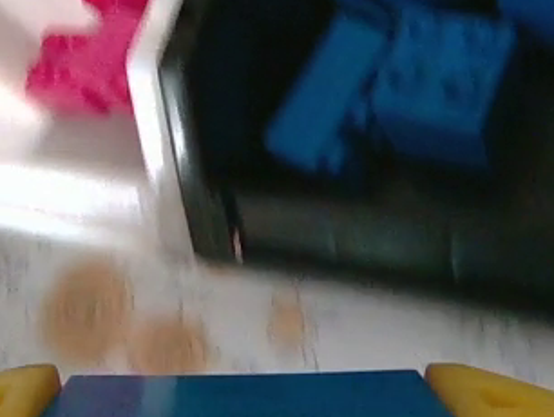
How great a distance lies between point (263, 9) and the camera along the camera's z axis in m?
0.211

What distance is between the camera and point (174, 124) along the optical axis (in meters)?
0.190

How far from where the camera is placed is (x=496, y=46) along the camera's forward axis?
7.51 inches

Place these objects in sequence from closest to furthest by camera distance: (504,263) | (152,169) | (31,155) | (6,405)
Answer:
(6,405) → (504,263) → (152,169) → (31,155)

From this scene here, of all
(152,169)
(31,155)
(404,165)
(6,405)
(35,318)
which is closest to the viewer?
(6,405)

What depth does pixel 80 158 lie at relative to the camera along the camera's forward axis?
28.6 centimetres

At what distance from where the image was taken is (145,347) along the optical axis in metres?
0.247

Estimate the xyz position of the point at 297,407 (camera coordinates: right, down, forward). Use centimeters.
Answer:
(0.2, 2.1, 8.0)

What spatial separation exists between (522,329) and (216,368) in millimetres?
95

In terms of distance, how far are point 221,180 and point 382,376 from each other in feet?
0.387

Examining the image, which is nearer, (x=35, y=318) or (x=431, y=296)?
(x=431, y=296)

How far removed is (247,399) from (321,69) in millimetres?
149

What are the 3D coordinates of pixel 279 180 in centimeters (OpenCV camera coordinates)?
(0.1, -0.9, 21.8)

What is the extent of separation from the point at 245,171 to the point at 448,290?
0.218 feet

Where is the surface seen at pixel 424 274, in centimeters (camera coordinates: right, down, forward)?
(3.7, 1.6, 18.5)

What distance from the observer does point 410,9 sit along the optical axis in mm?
224

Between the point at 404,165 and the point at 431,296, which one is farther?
the point at 404,165

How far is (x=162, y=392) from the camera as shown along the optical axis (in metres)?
0.085

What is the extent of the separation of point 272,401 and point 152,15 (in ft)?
0.454

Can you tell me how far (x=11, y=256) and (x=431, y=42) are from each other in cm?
18.6

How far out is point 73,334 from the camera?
0.260 m

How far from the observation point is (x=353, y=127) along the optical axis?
0.697 ft

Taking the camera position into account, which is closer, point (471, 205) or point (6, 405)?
point (6, 405)
